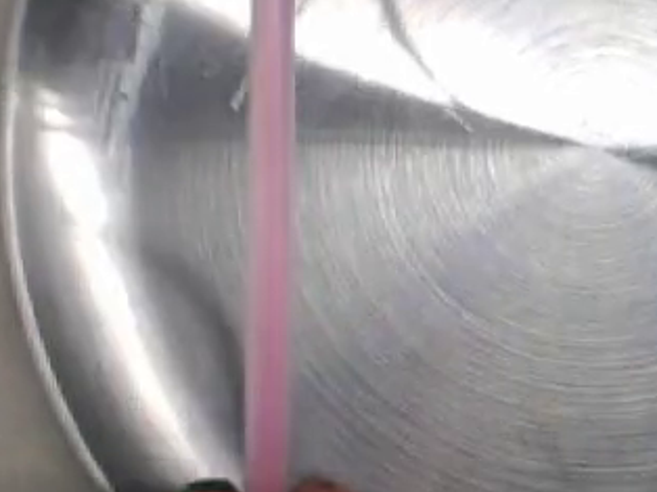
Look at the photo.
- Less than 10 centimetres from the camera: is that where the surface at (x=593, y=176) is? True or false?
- False
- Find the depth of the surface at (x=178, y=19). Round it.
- That's 24 centimetres.
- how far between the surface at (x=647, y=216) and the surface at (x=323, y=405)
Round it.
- Somewhere around 8 centimetres.
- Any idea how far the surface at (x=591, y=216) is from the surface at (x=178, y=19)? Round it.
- About 10 centimetres apart.
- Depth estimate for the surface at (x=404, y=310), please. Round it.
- It's about 23 centimetres away.
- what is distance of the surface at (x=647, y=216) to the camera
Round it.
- 23 centimetres from the camera.
